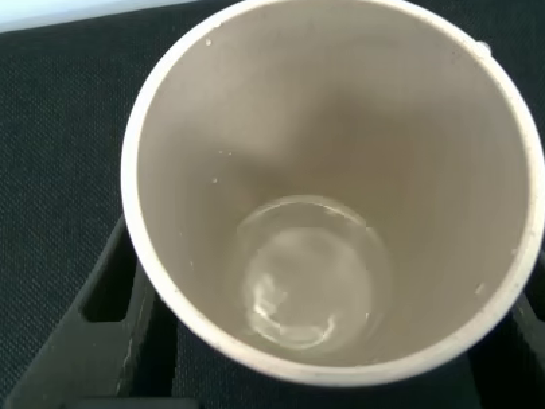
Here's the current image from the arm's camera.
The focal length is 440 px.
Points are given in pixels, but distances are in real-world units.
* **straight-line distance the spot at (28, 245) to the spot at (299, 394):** 0.124 m
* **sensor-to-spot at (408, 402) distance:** 0.155 m
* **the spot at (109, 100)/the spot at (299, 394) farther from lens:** The spot at (109, 100)
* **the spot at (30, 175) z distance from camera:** 0.189 m
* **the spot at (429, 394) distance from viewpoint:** 0.156 m
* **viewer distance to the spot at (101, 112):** 0.198 m
